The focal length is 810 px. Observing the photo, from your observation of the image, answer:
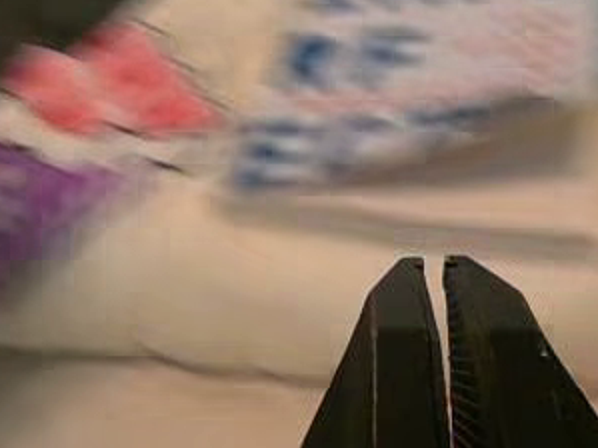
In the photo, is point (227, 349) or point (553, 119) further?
point (227, 349)

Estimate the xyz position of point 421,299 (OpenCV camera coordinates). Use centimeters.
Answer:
(1.4, 0.8, 9.2)

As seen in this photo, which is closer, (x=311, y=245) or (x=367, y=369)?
(x=367, y=369)

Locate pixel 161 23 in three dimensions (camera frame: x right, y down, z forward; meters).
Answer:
(-0.061, -0.090, 0.366)

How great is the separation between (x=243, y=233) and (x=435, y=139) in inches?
3.19

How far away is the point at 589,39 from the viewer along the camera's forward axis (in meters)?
0.31

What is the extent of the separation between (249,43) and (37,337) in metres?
0.15

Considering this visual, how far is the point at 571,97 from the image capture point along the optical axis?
0.972ft

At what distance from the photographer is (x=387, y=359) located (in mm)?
81

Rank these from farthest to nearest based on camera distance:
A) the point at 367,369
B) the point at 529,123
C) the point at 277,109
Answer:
the point at 277,109
the point at 529,123
the point at 367,369

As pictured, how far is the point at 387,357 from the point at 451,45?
269mm

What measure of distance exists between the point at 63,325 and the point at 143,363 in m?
0.04

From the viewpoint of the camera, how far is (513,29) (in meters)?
0.33

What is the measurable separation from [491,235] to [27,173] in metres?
0.18

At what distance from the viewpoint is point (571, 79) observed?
0.30m

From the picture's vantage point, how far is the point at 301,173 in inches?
11.98

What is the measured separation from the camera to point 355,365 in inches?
3.28

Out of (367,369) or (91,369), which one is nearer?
(367,369)

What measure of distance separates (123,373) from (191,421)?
0.126 feet

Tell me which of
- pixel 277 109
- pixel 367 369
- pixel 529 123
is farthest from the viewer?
pixel 277 109

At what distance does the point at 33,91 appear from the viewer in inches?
13.17

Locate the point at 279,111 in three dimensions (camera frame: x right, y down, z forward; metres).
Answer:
(-0.008, -0.046, 0.333)

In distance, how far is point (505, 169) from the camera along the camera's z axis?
0.961ft
